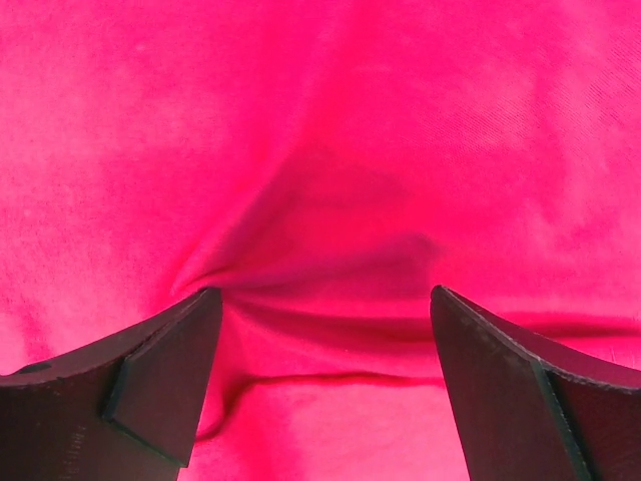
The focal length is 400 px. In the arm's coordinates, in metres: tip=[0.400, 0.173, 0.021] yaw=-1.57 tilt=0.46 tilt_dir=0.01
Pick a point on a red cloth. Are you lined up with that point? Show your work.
Red cloth: pixel (322, 160)
Where the gripper would land: (325, 285)
Offset right in the image ≈ -0.001 m
Offset up in the image ≈ 0.050 m
Image right, in the arm's axes = (cos(yaw), sin(yaw)) = (cos(-1.57), sin(-1.57)) = (0.001, -1.000)
Image up, in the arm's axes = (-sin(yaw), cos(yaw)) = (1.000, 0.001)
Move = offset right × image right + offset up × image up = -0.001 × (0.001, -1.000) + 0.050 × (1.000, 0.001) = (0.050, 0.001) m
New position = tip + move = (0.400, 0.173) + (0.050, 0.001) = (0.450, 0.174) m
Length of the move = √(0.050² + 0.001²) = 0.050 m
Lined up (within 0.02 m)? 0.050 ≥ 0.02, so no
